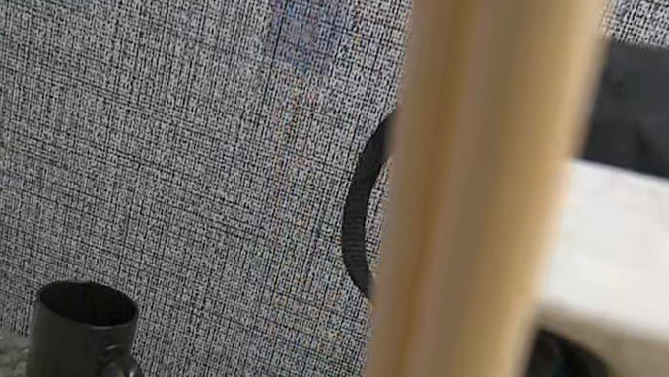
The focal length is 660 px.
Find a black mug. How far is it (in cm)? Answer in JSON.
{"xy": [84, 327], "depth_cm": 49.5}
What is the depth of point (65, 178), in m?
0.669
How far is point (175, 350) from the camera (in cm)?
69.7
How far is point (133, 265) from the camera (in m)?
0.680
